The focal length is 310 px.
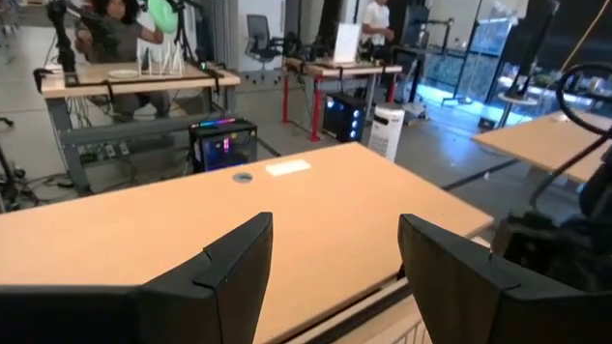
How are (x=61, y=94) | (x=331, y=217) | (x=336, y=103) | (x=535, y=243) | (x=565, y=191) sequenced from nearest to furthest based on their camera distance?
(x=535, y=243), (x=331, y=217), (x=61, y=94), (x=565, y=191), (x=336, y=103)

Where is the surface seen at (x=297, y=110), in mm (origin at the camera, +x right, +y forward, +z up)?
(-122, 4364, 853)

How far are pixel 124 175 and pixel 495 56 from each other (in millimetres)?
4568

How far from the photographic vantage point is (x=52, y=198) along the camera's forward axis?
7.250 ft

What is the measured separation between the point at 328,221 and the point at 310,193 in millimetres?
174

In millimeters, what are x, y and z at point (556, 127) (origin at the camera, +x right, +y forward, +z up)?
(1958, 2412, 352)

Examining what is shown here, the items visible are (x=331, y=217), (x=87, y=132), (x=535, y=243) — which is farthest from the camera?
(x=87, y=132)

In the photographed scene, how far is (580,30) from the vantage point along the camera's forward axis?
3472 millimetres

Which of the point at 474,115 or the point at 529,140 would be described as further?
the point at 474,115

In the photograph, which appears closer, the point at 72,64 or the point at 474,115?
the point at 72,64

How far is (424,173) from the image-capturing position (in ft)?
9.923

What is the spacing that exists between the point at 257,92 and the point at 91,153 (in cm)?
310.2

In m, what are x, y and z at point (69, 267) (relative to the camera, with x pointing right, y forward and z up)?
(-0.574, 0.751, -0.231)

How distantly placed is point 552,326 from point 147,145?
2.846m

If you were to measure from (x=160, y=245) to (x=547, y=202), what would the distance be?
2.986 meters

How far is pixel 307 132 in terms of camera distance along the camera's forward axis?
399.7 cm

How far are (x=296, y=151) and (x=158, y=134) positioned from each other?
4.885 feet

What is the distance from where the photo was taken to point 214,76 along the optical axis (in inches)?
95.25

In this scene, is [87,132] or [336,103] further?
[336,103]

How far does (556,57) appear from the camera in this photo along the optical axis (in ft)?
12.025

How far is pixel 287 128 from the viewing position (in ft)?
13.452

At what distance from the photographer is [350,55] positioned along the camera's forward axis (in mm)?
3839

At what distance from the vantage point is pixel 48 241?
82.4cm
